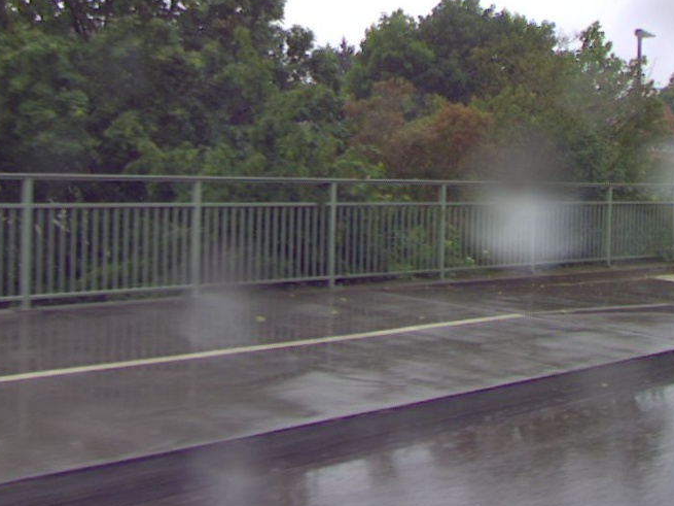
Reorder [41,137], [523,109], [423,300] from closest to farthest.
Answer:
[423,300]
[41,137]
[523,109]

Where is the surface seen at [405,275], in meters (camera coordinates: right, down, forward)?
(0.88, 0.28, 13.75)

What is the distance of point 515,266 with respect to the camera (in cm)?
1698

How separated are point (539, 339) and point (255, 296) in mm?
3532

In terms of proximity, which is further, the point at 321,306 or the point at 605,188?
the point at 605,188

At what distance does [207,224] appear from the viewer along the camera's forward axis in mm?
12670

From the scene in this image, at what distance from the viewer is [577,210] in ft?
59.9

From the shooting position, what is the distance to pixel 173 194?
44.0ft

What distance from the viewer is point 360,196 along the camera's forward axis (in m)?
13.2

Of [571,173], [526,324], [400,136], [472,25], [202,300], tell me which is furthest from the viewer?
[472,25]

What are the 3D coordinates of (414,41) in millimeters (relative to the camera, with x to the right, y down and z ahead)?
(3861, -10364, 52521)

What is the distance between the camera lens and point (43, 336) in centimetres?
830

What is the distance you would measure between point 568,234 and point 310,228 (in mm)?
5303

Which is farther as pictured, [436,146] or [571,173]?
[571,173]

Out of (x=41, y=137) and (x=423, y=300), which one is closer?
(x=423, y=300)

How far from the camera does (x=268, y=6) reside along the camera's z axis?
19517mm

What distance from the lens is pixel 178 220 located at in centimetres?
1366

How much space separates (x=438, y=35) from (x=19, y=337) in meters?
49.0

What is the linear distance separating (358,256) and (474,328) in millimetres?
4211

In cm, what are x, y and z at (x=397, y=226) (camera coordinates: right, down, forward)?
(80, -35, 1418)

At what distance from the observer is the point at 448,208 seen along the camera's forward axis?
14.2m

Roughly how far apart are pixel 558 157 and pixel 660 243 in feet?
7.27

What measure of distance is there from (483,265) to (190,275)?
4242mm
